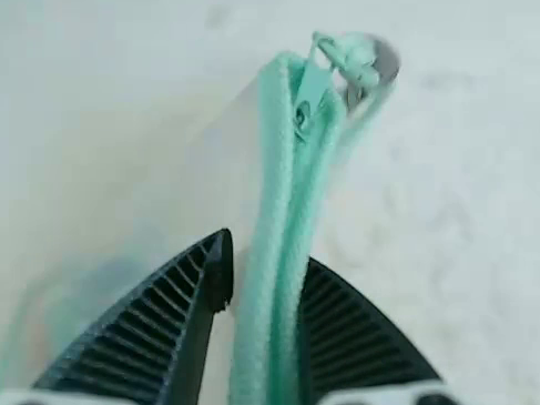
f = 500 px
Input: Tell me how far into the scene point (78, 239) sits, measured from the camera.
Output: The camera is separated from point (78, 239) by 28.0 centimeters.
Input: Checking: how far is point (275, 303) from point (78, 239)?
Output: Going straight from point (275, 303) to point (78, 239) covers 19.2 centimeters.
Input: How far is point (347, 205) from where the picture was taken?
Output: The range from the camera to point (347, 205) is 25.6 centimeters.
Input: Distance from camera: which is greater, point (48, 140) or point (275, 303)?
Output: Of point (48, 140) and point (275, 303), the more distant from the viewpoint is point (48, 140).
